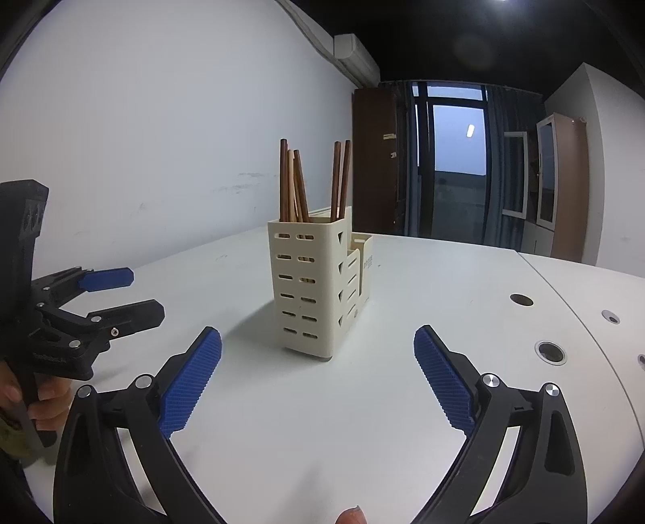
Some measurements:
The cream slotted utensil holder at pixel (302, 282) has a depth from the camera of 25.6 cm.
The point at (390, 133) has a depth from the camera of 193.8 cm.
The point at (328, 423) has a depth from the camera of 19.7 cm.
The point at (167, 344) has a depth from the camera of 29.9 cm.
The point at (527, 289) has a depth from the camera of 41.7 cm.
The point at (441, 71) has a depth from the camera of 200.9 cm.
